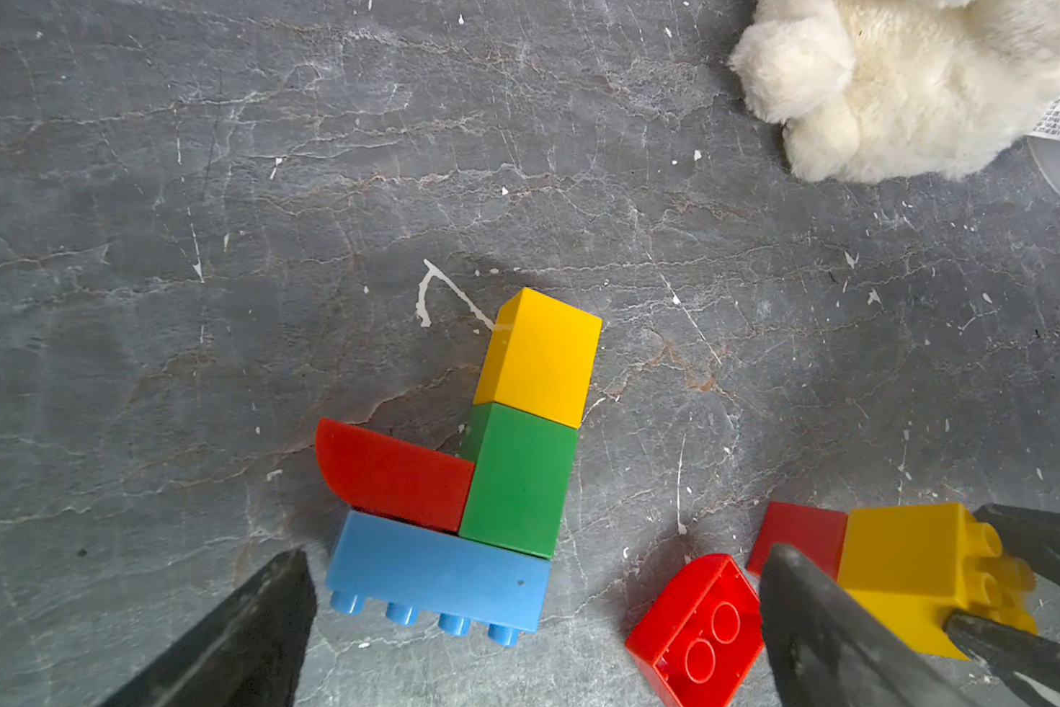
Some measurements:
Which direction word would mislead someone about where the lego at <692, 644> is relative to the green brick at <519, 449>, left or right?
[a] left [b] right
a
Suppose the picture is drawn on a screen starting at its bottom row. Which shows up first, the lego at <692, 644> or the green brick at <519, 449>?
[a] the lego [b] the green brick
a
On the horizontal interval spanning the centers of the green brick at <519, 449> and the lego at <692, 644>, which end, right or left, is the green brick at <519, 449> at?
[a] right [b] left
b
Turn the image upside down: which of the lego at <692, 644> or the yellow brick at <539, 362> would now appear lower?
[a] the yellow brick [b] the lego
a
